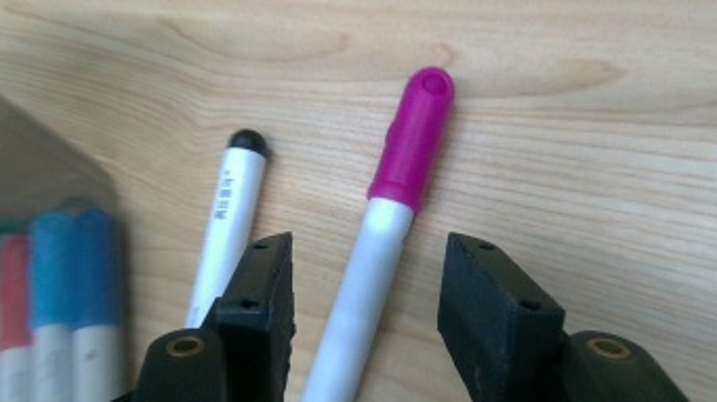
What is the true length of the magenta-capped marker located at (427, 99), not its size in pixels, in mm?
46 millimeters
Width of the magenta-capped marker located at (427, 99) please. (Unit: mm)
16 millimeters
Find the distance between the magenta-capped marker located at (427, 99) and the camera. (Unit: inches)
5.6 inches
